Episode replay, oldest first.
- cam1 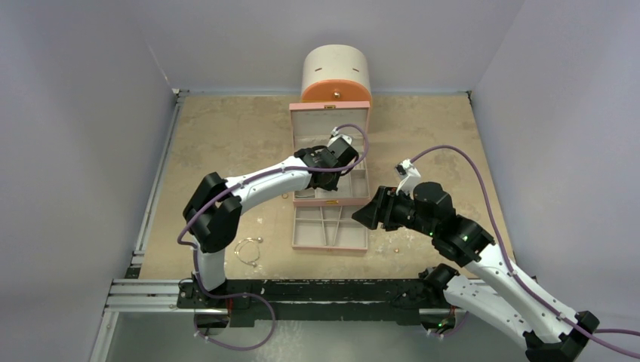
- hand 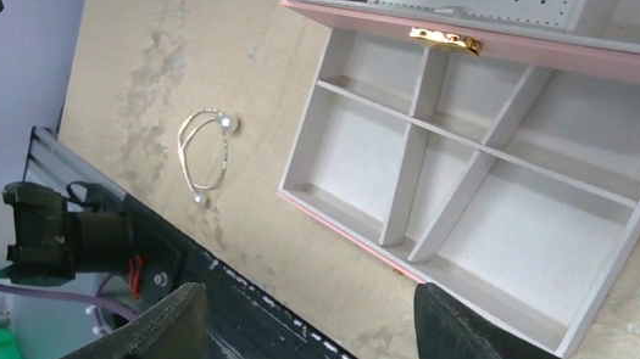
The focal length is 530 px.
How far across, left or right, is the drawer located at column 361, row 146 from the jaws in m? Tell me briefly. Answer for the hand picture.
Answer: About 0.034 m right.
